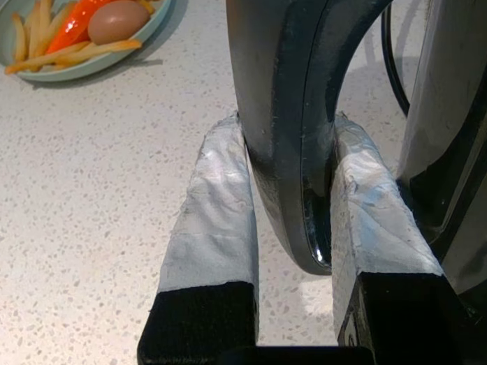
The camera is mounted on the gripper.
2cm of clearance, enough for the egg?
No.
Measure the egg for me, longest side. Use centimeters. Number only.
5.6
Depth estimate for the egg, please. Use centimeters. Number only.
41.3
